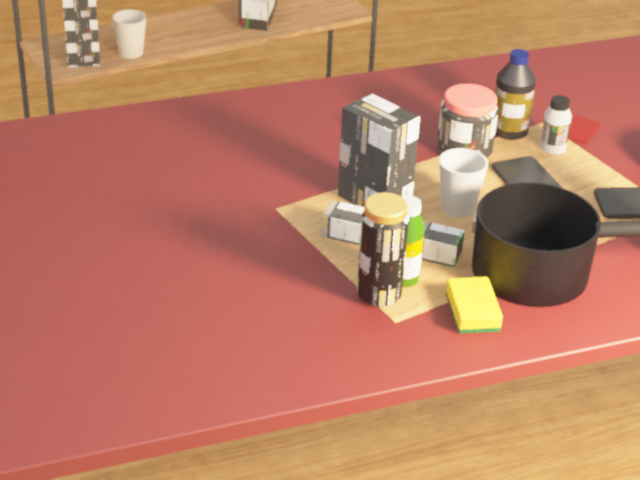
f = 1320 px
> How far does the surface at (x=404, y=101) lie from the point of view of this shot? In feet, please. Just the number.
7
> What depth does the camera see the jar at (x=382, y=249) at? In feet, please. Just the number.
6
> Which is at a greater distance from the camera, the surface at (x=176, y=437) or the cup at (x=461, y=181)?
cup at (x=461, y=181)
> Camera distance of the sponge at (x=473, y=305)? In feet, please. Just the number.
6
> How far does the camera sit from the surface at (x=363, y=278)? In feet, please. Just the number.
6
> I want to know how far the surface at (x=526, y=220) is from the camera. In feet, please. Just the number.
6
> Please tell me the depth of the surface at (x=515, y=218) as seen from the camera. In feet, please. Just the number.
6
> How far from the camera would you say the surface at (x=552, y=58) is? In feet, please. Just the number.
8
